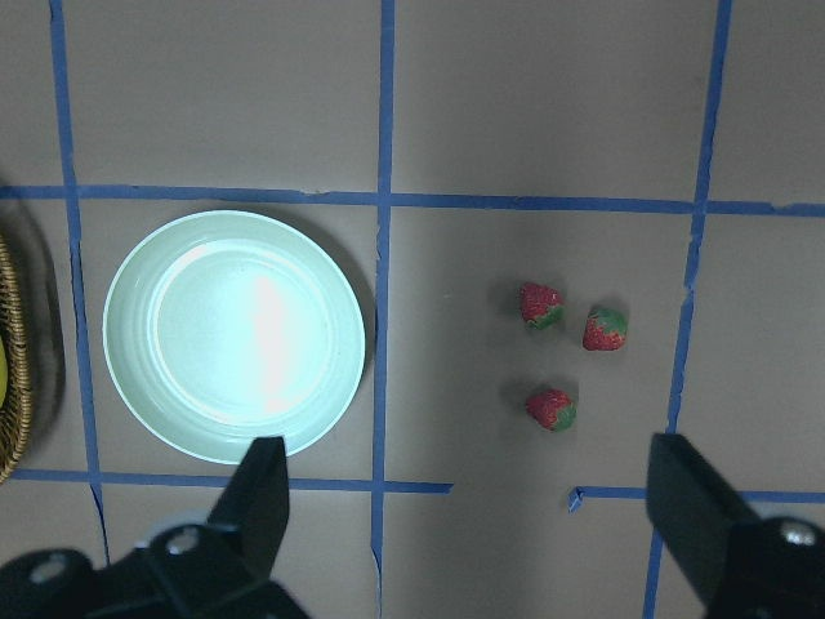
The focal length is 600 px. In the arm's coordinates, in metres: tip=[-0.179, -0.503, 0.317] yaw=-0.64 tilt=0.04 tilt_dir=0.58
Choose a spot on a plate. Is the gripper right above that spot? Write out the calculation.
Plate: pixel (233, 323)
Where the gripper would land: (442, 288)
Gap right in the image ≈ -0.164 m
Gap up in the image ≈ -0.025 m
Image right, in the arm's axes = (cos(yaw), sin(yaw)) = (cos(-0.64), sin(-0.64)) = (0.802, -0.597)
Image up, in the arm's axes = (-sin(yaw), cos(yaw)) = (0.597, 0.802)
Move = gap right × image right + gap up × image up = -0.164 × (0.802, -0.597) + (-0.025) × (0.597, 0.802) = (-0.146, 0.078) m
New position = tip + move = (-0.179, -0.503) + (-0.146, 0.078) = (-0.325, -0.425) m
Distance to move = √((-0.146)² + 0.078²) = 0.166 m
Lined up (within 0.02 m)? 0.166 ≥ 0.02, so no
